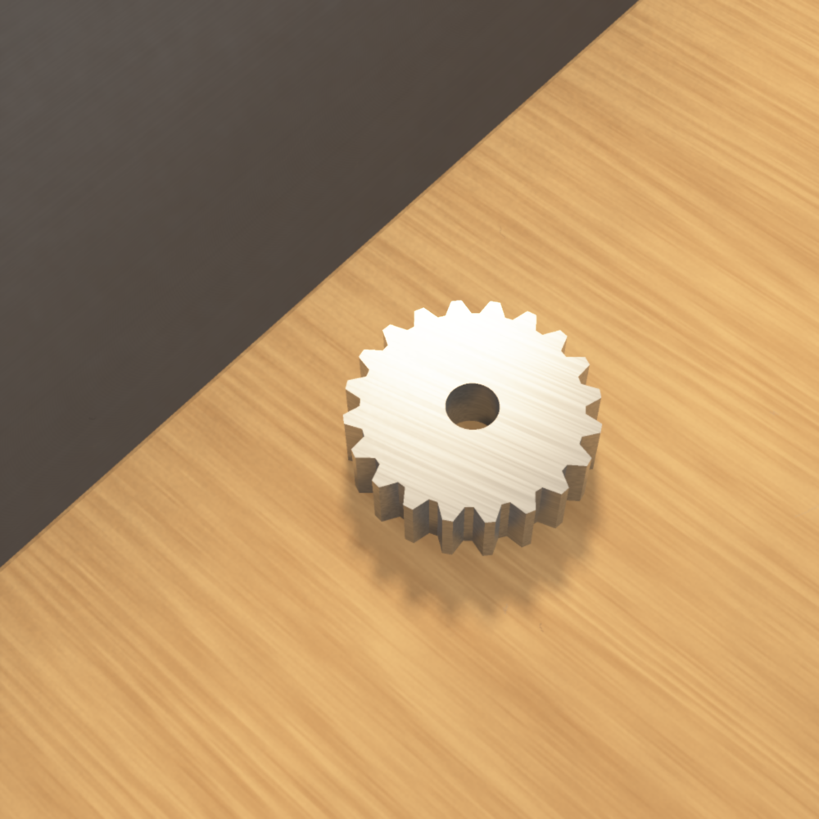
Is the gear seen at (x=454, y=461) more distant from the camera than 20 inches? Write 1 for yes and 0 for no.
0
How far is the gear seen at (x=454, y=461) away from the spot at (x=533, y=376)? (in inches) Answer in a sentence.
I get 1.1 inches.
Estimate the camera's range to the spot at (x=441, y=522). (in inches) Tell me briefly.
10.9 inches or so.
The spot at (x=494, y=410) and the spot at (x=385, y=445): distance? (in inches) Answer in a sentence.
I get 1.1 inches.
does the camera sit more than 30 inches from the spot at (x=494, y=410)
Write 1 for yes and 0 for no.
0
Depth of the spot at (x=355, y=425) from the viewer? (in inches) Answer in a sentence.
Its depth is about 11.2 inches.
When you look at this picture and think about how far things are from the camera, which would you say is nearer, the spot at (x=362, y=271) or the spot at (x=385, y=445)? Tell me briefly.
The spot at (x=385, y=445), it seems.
